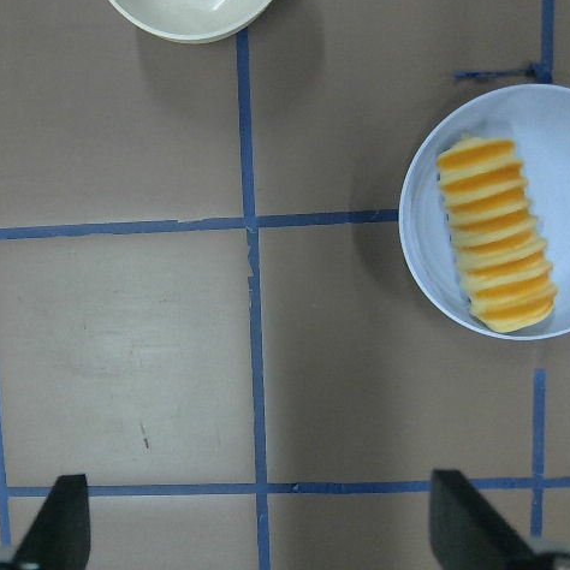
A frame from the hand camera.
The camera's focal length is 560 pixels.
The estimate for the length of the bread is 15.3 centimeters.
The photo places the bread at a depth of 42.5 centimeters.
